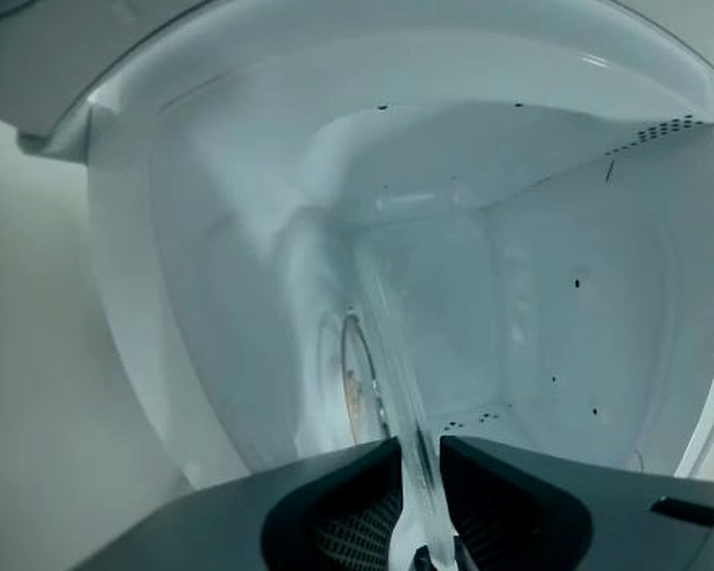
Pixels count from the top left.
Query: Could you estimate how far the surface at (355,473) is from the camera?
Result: 63 mm
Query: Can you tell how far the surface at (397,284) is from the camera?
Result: 277 mm
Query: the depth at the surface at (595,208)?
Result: 106 mm
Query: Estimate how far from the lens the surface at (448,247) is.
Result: 266 mm
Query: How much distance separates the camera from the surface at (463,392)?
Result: 274 mm
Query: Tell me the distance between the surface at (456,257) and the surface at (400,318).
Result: 98 mm
